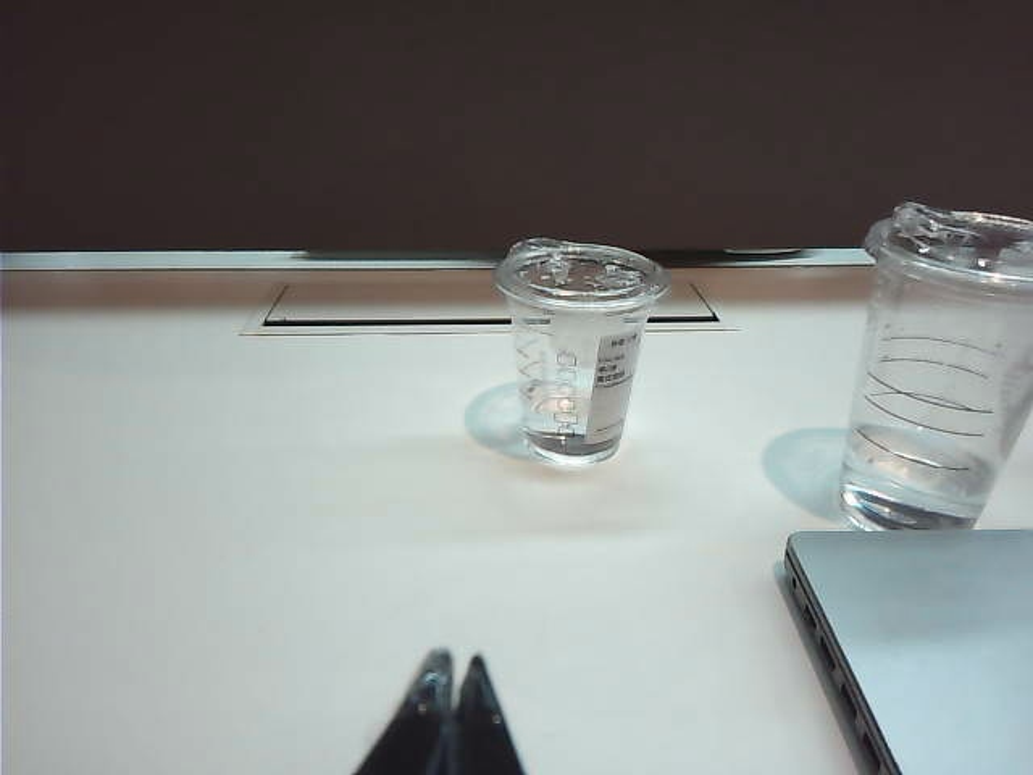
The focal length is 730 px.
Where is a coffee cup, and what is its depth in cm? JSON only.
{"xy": [940, 377], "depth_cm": 31.6}
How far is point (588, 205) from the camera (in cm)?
67.5
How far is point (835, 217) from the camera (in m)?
0.702
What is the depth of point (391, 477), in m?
0.412
